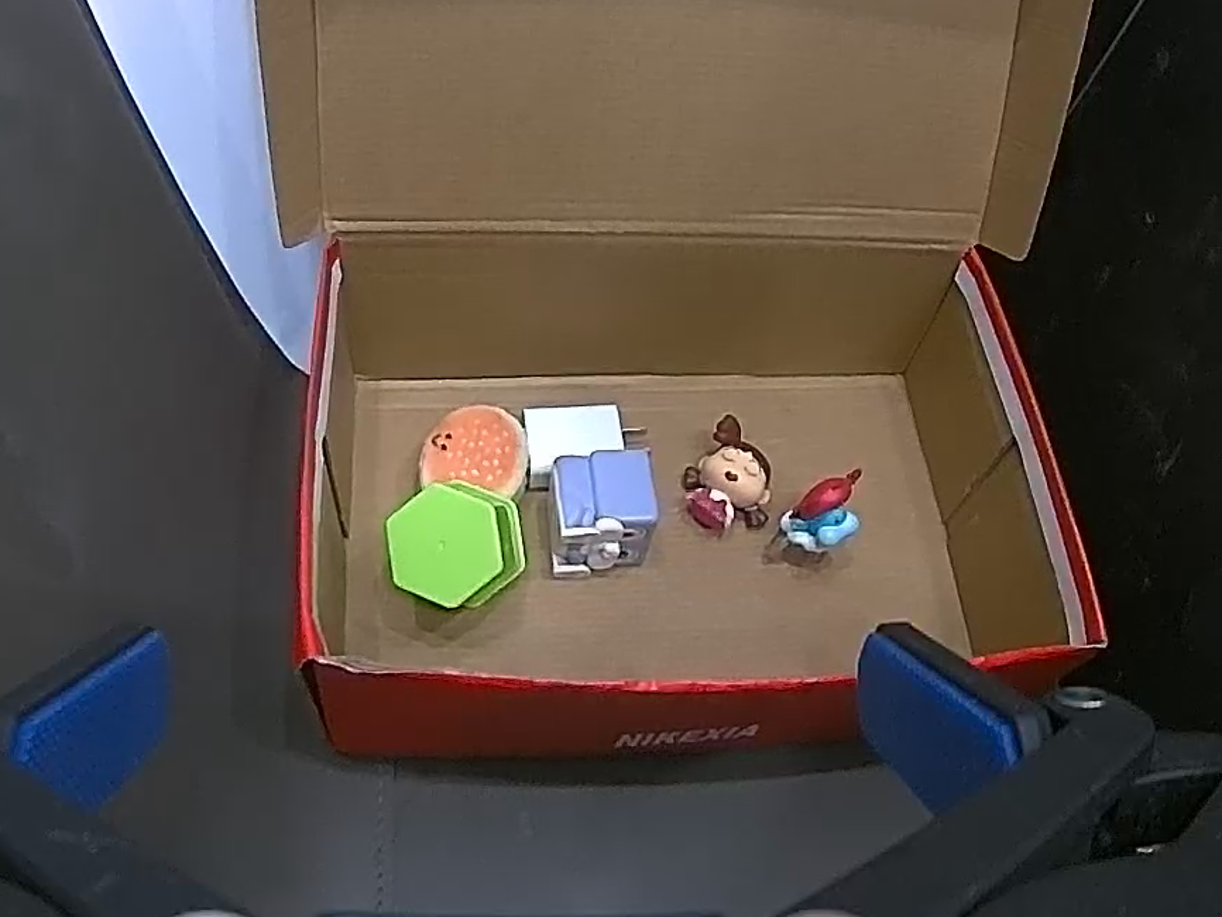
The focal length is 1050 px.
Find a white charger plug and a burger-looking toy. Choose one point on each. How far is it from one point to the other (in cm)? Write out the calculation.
White charger plug: pixel (573, 426), depth ≈ 49.9 cm
Burger-looking toy: pixel (476, 449), depth ≈ 47.8 cm
Difference across the image ≈ 4.6 cm
Depth difference = 49.9 − 47.8 = 2.1 cm
Distance = √(difference across the image² + depth difference²) = √(4.6² + 2.1²) = 5.1 cm
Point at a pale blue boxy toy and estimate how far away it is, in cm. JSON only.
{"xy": [601, 512], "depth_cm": 44.9}
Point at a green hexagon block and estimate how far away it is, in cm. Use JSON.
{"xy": [453, 552], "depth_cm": 42.2}
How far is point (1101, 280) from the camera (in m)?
0.43
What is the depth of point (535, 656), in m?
0.45
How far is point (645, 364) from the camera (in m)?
0.53
